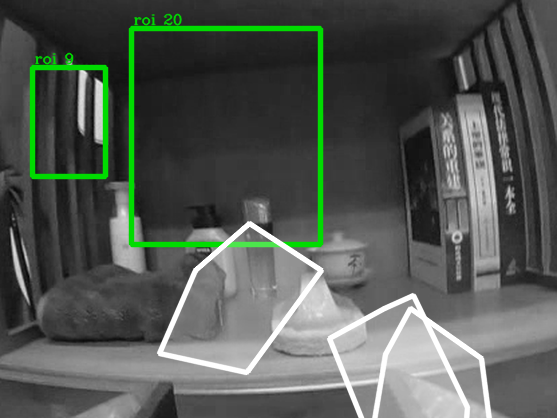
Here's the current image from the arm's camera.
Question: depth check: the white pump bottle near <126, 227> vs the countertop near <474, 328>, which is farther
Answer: the white pump bottle

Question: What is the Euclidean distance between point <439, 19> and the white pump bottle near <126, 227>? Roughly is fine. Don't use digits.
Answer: fifty centimetres

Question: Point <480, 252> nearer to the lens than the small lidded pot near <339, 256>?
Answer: yes

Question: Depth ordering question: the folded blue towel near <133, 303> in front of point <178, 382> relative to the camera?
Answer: no

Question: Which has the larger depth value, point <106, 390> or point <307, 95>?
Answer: point <307, 95>

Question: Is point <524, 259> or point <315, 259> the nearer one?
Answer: point <524, 259>

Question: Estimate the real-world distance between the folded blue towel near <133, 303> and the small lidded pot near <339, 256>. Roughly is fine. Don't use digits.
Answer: twenty-eight centimetres

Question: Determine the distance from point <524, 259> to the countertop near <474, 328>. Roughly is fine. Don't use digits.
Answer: eighteen centimetres

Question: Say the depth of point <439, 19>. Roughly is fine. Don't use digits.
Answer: forty-seven centimetres

